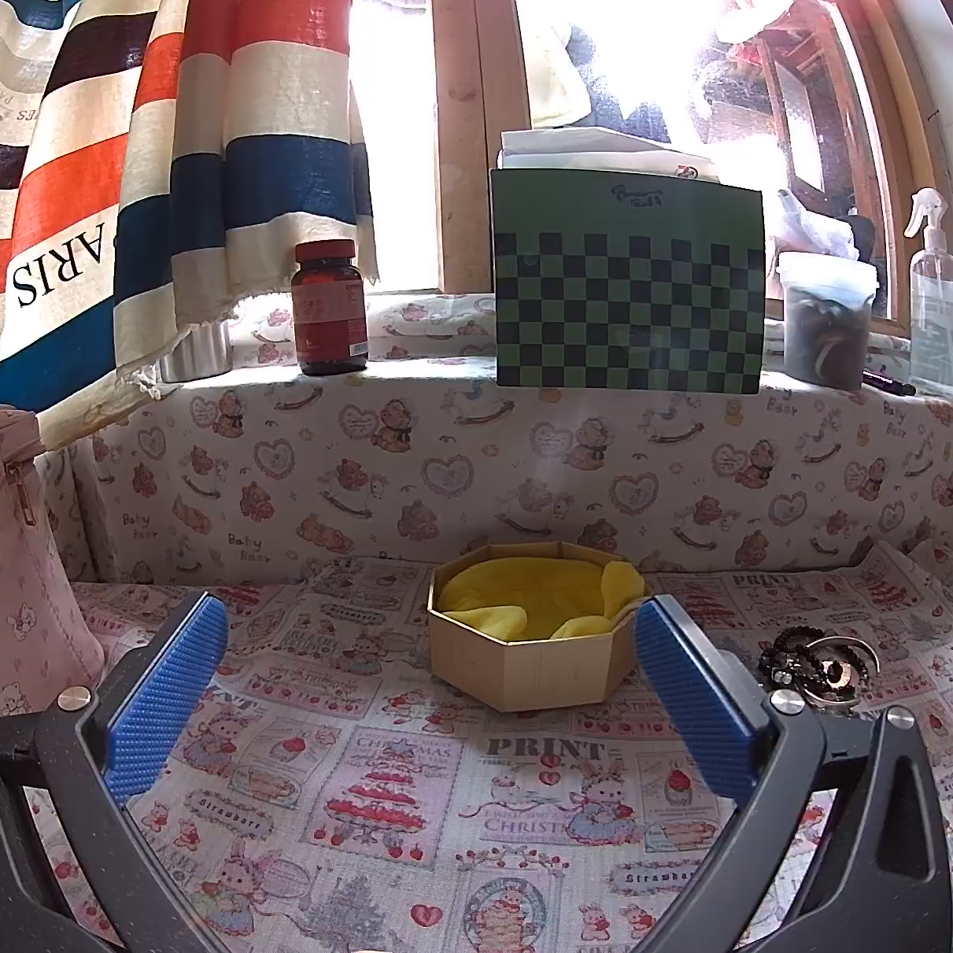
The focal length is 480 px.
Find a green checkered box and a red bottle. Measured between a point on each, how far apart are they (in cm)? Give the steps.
Green checkered box: pixel (628, 279), depth ≈ 25.0 cm
Red bottle: pixel (326, 290), depth ≈ 33.6 cm
Difference across the image ≈ 19.1 cm
Depth difference = 33.6 - 25.0 = 8.6 cm
Straight-line distance = sqrt(difference across the image^2 + depth difference^2) = sqrt(19.1^2 + 8.6^2) = 20.9 cm
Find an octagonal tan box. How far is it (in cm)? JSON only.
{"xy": [576, 670], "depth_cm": 20.0}
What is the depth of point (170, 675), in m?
0.078
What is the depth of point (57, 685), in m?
0.186
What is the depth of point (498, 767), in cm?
17.6
